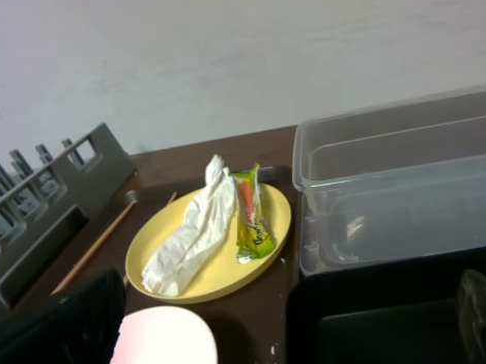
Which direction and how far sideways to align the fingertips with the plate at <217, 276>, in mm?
70 millimeters to the left.

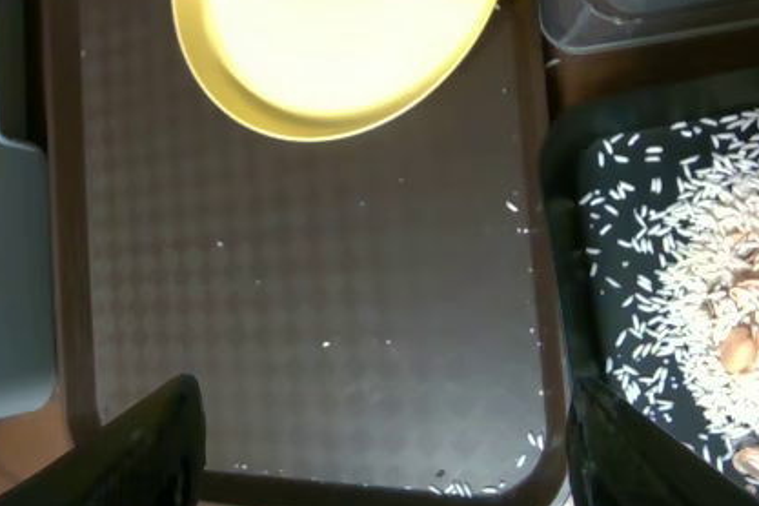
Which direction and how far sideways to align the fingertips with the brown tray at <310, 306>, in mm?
36 millimeters to the left.

